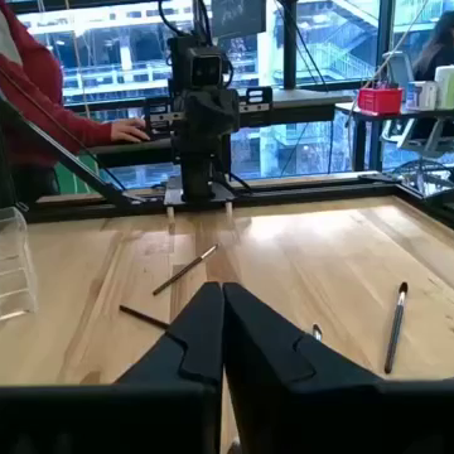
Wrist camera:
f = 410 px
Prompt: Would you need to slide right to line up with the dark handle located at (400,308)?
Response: yes

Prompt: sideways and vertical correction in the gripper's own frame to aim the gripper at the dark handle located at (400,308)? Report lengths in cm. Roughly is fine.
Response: 20 right, 17 down

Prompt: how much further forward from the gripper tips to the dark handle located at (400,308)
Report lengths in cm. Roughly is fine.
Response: 26

